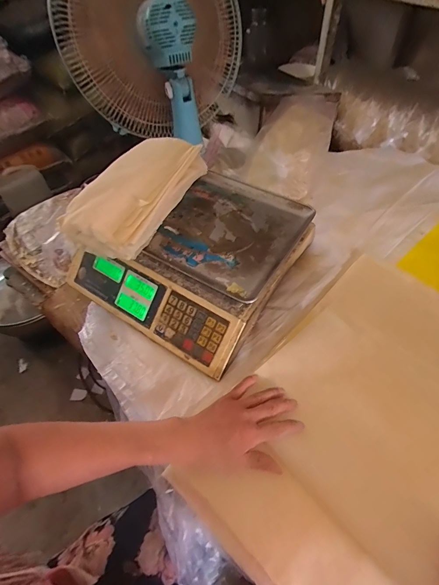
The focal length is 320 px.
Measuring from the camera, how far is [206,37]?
0.788m

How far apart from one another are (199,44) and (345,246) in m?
0.630

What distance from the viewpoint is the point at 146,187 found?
0.476m

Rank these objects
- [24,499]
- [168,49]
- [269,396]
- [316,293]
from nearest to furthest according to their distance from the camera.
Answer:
[24,499] → [269,396] → [316,293] → [168,49]

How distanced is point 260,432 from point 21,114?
160.7 cm

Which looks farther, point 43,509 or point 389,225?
point 43,509

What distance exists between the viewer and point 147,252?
50.0 cm

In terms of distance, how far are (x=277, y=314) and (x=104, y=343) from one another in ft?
0.967

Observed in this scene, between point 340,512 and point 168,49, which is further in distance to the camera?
point 168,49

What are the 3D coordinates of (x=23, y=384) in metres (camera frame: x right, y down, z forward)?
(-0.649, 0.306, 1.050)

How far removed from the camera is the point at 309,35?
1381 millimetres

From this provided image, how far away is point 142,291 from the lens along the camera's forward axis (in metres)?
0.518

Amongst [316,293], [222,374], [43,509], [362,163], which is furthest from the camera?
[43,509]

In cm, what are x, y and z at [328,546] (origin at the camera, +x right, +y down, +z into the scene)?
(12.0, 28.1, 35.0)

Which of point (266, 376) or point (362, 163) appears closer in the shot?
point (266, 376)

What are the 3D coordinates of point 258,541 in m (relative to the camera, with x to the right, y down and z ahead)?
(0.045, 0.287, 0.364)

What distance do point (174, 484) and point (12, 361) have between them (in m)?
0.941

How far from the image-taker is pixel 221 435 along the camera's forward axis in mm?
370

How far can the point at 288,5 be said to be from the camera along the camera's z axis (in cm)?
124.6

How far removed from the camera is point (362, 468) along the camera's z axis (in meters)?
0.398

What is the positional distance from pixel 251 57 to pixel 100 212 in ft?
4.119

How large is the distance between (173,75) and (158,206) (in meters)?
0.409

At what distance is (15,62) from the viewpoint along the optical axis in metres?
1.254
